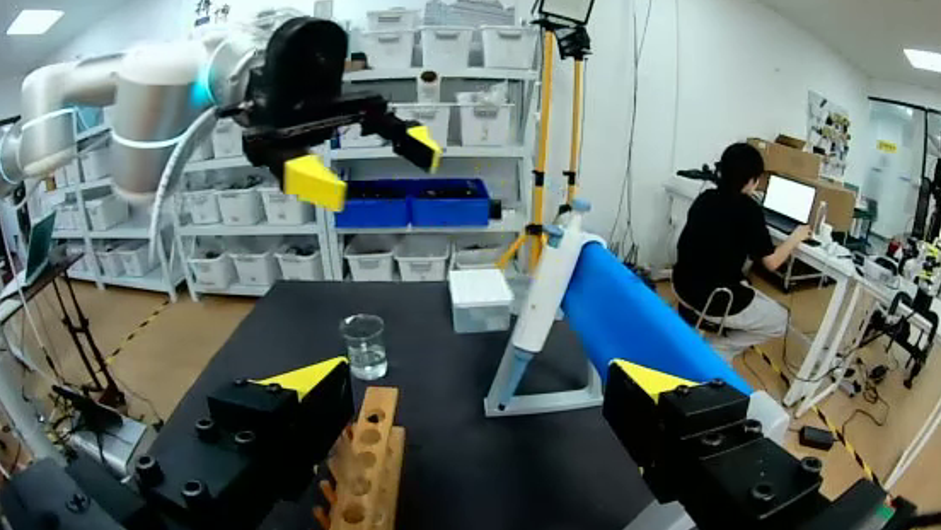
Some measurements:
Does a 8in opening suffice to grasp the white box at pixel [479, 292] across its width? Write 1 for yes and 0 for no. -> 1
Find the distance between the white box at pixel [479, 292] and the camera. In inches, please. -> 25in
